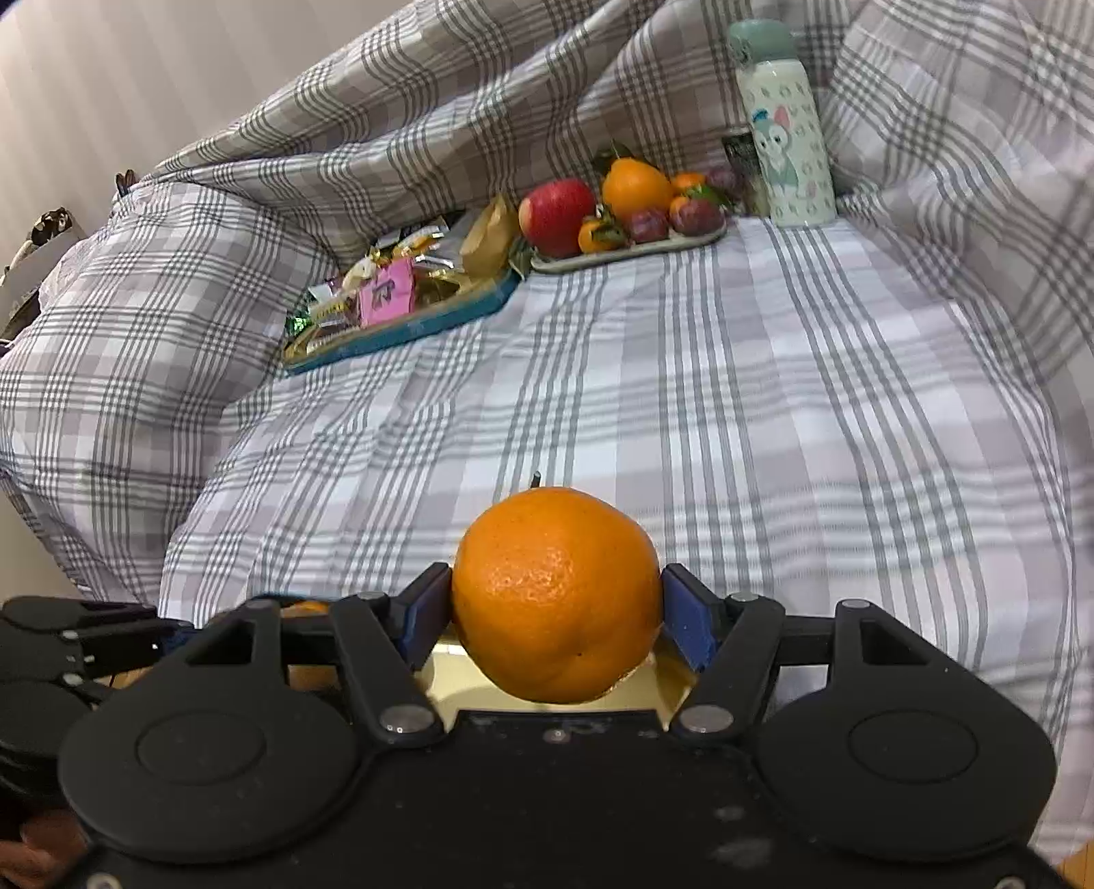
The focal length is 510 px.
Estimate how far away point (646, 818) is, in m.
0.041
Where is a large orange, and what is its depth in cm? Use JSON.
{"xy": [556, 585], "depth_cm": 11.7}
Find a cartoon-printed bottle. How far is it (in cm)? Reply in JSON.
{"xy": [772, 81], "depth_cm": 31.2}
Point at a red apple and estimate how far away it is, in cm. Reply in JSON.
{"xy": [552, 214], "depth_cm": 43.9}
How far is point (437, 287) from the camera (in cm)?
46.0
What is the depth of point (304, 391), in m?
0.509
